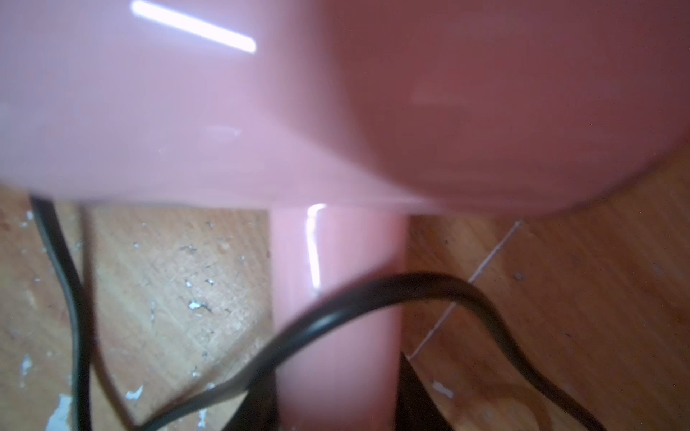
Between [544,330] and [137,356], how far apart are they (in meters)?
0.165

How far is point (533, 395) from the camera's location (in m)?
0.100

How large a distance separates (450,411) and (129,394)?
13.1 centimetres

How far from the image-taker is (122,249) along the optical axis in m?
0.094

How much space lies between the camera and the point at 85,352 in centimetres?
9.4

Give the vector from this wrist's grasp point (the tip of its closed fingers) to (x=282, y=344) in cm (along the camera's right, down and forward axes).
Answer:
(-1.4, -2.1, -3.7)

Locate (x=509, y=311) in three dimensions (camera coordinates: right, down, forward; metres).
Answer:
(0.069, 0.038, 0.097)

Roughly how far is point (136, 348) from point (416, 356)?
11.3 centimetres

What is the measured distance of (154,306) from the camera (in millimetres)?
96

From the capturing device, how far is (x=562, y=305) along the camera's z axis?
3.83 inches

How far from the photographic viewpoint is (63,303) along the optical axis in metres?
0.095

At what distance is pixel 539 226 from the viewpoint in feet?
0.311

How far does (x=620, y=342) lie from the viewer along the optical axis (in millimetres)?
99

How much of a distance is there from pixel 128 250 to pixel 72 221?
0.077 ft

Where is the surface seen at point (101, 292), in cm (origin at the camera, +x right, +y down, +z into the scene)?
(-9.3, 3.1, 9.5)

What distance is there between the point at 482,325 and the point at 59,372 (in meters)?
0.172

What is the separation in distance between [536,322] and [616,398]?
0.153 feet

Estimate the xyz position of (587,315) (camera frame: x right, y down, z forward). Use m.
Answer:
(0.102, 0.040, 0.098)

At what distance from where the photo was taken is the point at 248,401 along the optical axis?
0.063 metres

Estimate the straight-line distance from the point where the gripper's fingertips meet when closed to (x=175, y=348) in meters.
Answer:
0.066

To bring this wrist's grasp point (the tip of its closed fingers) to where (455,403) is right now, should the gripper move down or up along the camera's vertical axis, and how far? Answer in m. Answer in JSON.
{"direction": "down", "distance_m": 0.024}

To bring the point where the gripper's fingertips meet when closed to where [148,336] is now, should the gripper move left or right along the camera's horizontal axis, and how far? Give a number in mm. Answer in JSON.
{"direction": "left", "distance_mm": 76}
